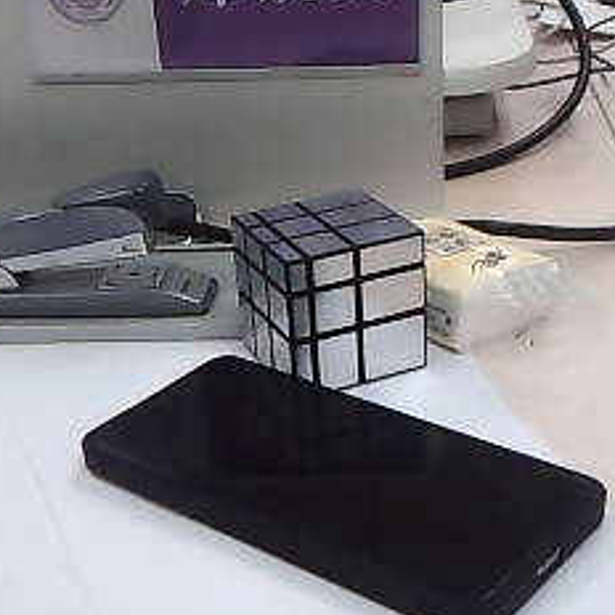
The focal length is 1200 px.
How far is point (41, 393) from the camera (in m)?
0.477
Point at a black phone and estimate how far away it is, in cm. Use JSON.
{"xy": [444, 523], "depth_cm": 36.6}
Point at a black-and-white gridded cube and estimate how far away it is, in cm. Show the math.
Location: (327, 263)
Opposite edges: (241, 298), (423, 281)
Size in the image = sqrt((423 - 241)**2 + (298 - 281)**2) = 183 px
Real size ~ 7.3 cm
Depth = focal length * real size / size in the image = 1200 * 7.3 / 183 = 47.9 cm
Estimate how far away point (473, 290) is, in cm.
47.3
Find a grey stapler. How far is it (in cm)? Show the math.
Location: (78, 258)
Opposite edges: (63, 196), (66, 315)
Size in the image = sqrt((66 - 63)**2 + (315 - 196)**2) = 119 px
Real size ~ 5.1 cm
Depth = focal length * real size / size in the image = 1200 * 5.1 / 119 = 51.4 cm
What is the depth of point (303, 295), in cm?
43.9
